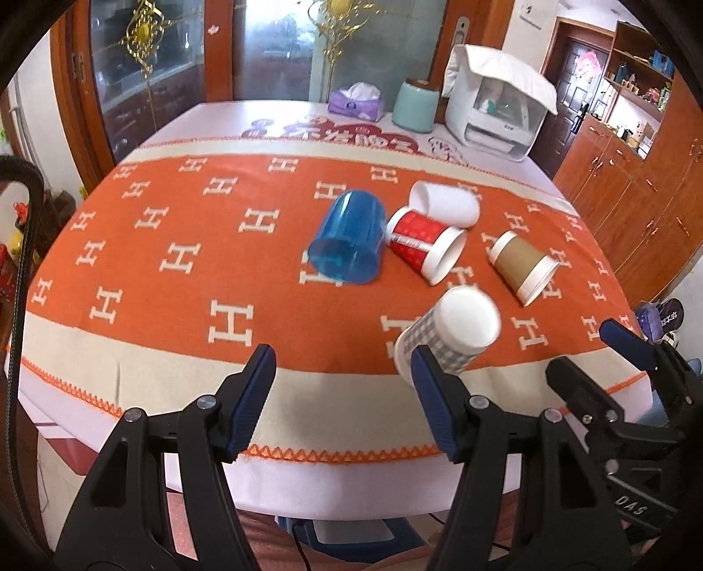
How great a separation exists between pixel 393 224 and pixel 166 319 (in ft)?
0.920

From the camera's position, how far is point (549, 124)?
228.7cm

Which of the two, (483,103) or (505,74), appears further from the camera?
(483,103)

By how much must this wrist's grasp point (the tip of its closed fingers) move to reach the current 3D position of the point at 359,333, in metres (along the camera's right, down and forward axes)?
(0.015, 0.023, 0.138)

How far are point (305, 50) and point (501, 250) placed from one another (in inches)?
30.64

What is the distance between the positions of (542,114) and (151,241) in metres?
0.967

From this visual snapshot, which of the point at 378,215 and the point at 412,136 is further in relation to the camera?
the point at 412,136

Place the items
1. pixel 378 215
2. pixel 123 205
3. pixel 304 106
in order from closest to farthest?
pixel 378 215
pixel 123 205
pixel 304 106

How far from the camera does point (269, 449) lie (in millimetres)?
187

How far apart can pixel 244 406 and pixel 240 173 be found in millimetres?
427

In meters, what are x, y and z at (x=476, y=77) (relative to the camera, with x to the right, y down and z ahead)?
(0.334, -0.502, 0.483)

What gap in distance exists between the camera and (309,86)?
0.700 m

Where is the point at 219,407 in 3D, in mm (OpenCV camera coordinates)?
(-40, 42, 73)

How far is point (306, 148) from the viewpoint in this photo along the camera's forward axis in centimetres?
49.4

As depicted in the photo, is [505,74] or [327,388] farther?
[505,74]

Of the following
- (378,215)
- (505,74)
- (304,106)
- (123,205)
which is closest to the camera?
(378,215)

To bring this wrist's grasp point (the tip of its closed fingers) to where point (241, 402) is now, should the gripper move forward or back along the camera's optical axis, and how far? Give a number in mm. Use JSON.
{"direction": "back", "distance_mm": 52}

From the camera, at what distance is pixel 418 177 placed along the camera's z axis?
478 mm

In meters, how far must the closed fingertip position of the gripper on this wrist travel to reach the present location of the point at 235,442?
0.075

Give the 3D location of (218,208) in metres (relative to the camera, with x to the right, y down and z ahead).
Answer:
(-0.184, -0.099, 0.355)

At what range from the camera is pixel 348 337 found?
26.3 centimetres

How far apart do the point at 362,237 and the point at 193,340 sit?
0.200 meters

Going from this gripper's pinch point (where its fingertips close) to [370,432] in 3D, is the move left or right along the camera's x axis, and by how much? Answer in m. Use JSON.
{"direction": "right", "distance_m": 0.023}

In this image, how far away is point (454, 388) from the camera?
0.278 ft

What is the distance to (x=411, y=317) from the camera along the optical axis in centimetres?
28.8

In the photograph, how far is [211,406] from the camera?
72mm

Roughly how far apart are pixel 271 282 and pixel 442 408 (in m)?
0.244
